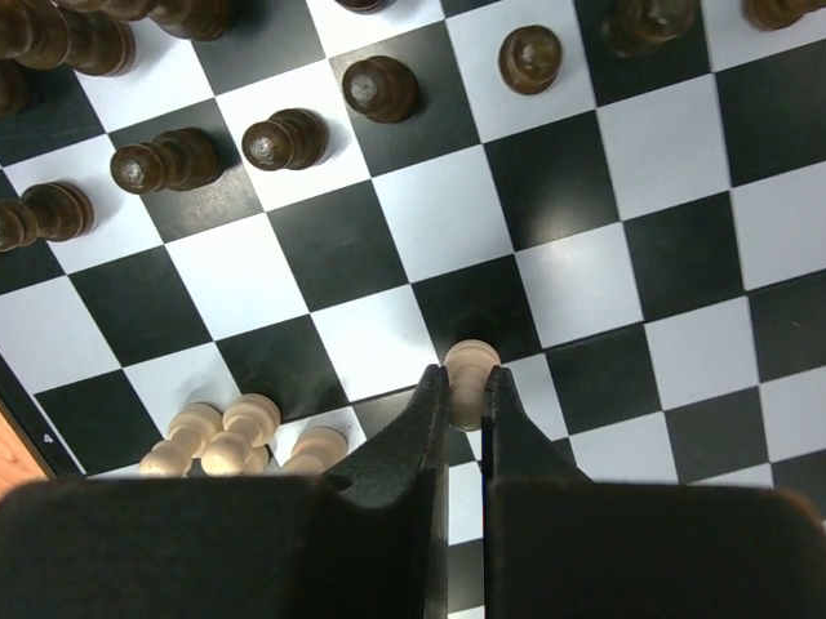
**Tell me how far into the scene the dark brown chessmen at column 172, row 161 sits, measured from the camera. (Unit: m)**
From the viewpoint of this photo, the dark brown chessmen at column 172, row 161 is 0.133 m away.

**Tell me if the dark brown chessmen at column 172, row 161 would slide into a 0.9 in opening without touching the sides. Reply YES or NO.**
YES

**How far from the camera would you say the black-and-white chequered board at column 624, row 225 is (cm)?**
The black-and-white chequered board at column 624, row 225 sits 15.7 cm from the camera.

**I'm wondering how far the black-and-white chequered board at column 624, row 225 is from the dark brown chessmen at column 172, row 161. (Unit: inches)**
The straight-line distance between the dark brown chessmen at column 172, row 161 and the black-and-white chequered board at column 624, row 225 is 4.6 in.

